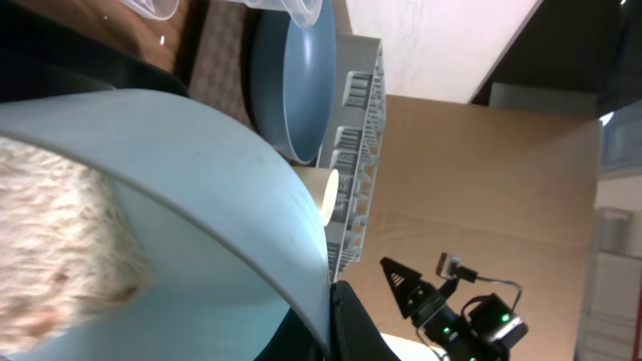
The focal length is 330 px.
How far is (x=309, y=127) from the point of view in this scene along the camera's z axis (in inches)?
17.77

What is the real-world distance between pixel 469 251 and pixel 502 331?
2.021 feet

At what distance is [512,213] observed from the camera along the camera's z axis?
1.057 metres

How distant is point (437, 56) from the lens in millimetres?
844

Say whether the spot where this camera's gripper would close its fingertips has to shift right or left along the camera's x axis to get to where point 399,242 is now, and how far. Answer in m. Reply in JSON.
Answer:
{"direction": "right", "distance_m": 0.262}

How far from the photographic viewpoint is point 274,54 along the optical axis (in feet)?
0.939

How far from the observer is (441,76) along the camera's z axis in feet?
3.113

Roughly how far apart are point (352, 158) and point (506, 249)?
2.611ft

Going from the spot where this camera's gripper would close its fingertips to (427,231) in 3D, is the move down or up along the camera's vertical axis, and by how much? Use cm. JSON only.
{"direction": "down", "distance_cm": 13.5}

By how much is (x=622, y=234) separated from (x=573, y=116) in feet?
5.342

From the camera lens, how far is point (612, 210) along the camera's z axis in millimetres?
2123

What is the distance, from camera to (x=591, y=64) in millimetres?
866

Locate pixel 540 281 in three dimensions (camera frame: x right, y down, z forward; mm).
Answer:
(688, 318, 1025)

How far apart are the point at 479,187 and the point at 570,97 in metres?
0.413

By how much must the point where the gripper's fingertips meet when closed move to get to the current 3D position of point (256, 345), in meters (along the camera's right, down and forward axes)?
(-0.027, 0.035, 0.040)

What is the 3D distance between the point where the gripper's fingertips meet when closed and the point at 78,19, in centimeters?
17.8

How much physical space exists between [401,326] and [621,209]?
1.984 meters

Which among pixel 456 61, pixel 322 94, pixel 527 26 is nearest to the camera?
pixel 322 94

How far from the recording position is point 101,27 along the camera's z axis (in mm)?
172

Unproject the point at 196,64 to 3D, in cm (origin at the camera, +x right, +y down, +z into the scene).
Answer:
(-9.7, -8.9, 24.6)

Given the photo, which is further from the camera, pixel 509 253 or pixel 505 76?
pixel 509 253

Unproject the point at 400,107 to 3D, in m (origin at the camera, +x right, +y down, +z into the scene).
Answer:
(0.274, -0.262, 1.160)

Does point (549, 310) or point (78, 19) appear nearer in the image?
point (78, 19)

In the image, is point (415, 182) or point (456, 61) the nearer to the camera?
point (456, 61)

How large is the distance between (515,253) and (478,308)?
650 mm

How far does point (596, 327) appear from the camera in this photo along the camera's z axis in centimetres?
201.8

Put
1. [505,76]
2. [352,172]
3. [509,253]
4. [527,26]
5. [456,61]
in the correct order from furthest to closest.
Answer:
[509,253]
[505,76]
[456,61]
[527,26]
[352,172]
